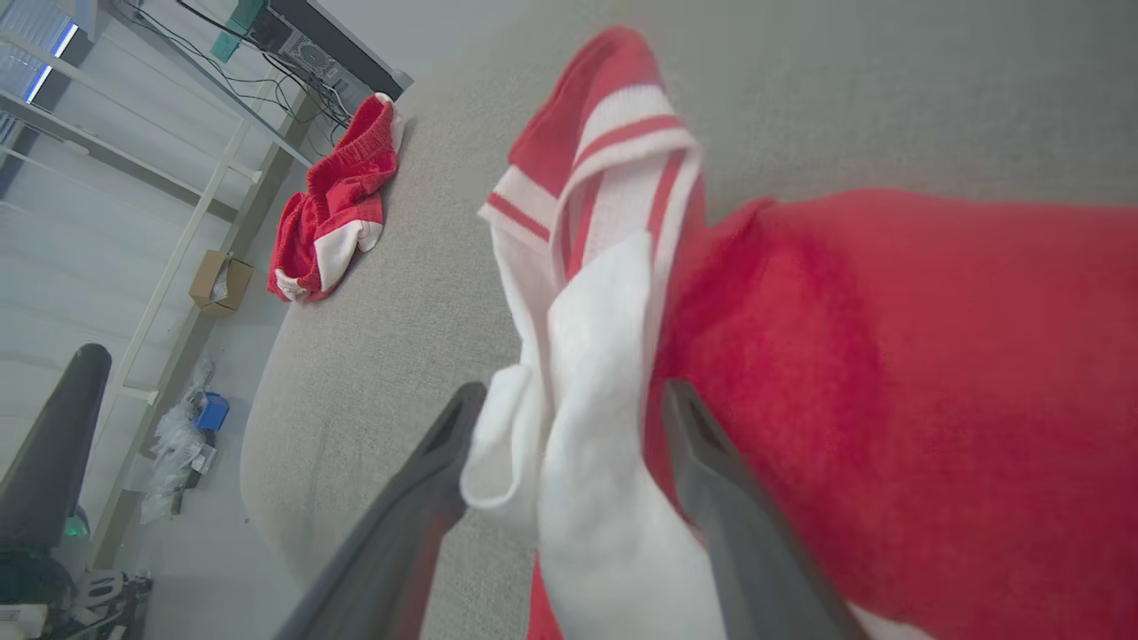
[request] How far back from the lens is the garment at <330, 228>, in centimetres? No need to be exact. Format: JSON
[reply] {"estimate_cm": 31}
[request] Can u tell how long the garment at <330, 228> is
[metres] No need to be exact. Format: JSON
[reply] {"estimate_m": 0.17}
